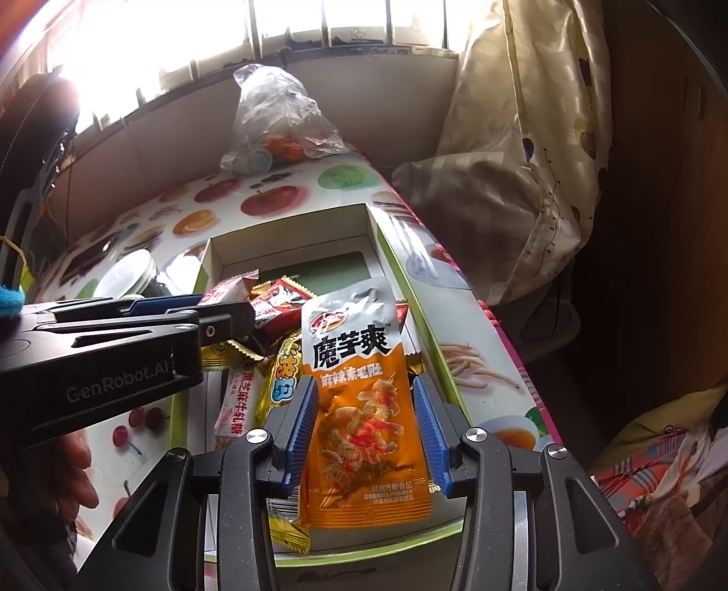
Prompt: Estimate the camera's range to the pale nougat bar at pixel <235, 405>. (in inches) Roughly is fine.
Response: 5 in

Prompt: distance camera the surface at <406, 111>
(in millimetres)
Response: 510 mm

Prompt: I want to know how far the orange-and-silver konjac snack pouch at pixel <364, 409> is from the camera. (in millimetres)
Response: 116 mm

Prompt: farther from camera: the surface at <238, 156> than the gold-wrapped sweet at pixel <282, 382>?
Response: Yes

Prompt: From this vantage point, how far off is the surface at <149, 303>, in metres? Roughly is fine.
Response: 0.12 m

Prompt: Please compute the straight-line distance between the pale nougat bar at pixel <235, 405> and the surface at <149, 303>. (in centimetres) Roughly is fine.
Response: 7 cm

